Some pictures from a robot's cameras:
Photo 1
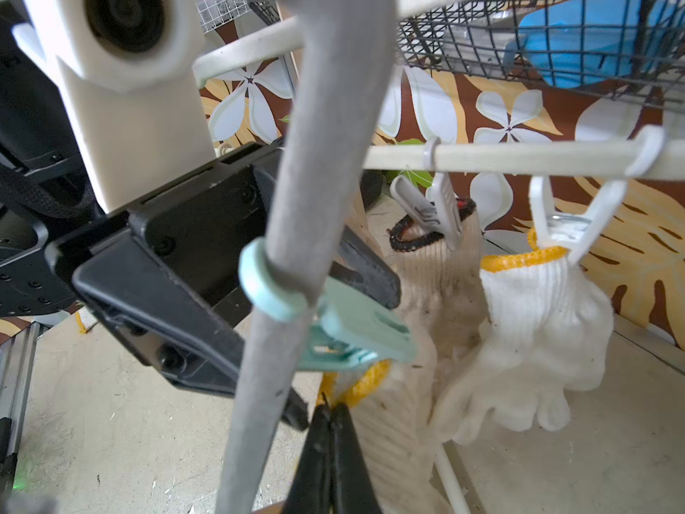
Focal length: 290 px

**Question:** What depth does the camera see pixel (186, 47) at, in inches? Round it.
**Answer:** Roughly 3in from the viewpoint.

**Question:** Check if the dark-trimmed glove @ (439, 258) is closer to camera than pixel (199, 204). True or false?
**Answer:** False.

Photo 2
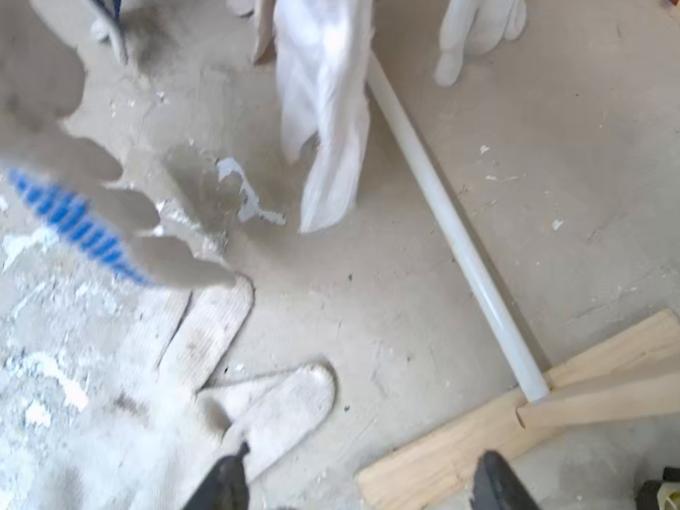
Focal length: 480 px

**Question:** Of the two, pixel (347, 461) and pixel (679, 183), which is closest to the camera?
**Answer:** Pixel (347, 461) is in front.

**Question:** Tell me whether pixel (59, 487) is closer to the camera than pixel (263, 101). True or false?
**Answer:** True.

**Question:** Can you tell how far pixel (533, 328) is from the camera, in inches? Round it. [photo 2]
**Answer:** About 12in.

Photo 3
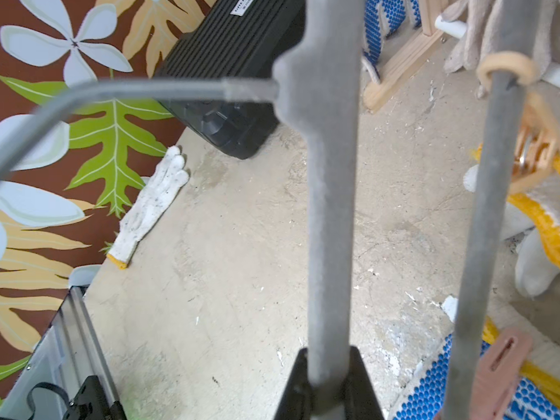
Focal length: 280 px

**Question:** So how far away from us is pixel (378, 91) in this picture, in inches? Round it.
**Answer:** It's about 12in away.

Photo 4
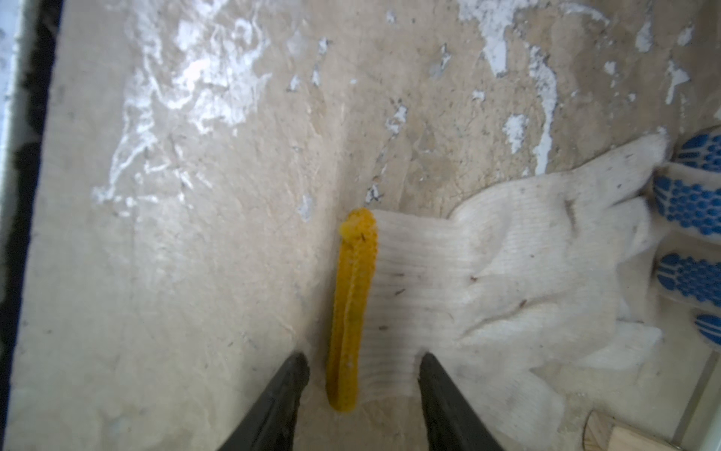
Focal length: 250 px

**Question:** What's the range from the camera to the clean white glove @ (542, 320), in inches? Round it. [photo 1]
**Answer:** It's 6in away.

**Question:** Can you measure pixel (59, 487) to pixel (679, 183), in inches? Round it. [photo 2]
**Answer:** Roughly 17in.

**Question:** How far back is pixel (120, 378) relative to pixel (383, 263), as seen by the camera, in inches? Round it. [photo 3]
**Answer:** 7in.

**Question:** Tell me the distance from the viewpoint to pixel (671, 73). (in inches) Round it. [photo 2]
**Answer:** I'd say 15in.

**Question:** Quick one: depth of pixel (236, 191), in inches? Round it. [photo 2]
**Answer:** It's roughly 13in from the lens.

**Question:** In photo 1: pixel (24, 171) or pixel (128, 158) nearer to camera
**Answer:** Pixel (128, 158), by the look of it.

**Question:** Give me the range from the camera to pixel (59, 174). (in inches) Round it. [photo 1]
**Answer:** Roughly 5in.

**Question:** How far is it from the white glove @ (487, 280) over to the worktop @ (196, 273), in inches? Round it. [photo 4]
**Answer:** Roughly 4in in a straight line.

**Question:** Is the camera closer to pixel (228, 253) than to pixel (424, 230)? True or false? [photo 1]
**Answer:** True.

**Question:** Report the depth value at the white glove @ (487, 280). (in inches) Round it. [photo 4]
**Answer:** Estimated at 4in.

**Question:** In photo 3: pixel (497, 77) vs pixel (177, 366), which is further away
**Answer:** Pixel (177, 366) is further.

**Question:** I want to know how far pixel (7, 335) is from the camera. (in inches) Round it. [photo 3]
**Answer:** About 22in from the camera.

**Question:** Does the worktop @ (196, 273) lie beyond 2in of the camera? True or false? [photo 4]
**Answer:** True.

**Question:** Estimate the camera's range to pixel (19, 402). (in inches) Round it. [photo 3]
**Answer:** The depth is 22in.

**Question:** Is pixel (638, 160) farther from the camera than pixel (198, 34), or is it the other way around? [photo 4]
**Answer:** Pixel (638, 160) is farther.

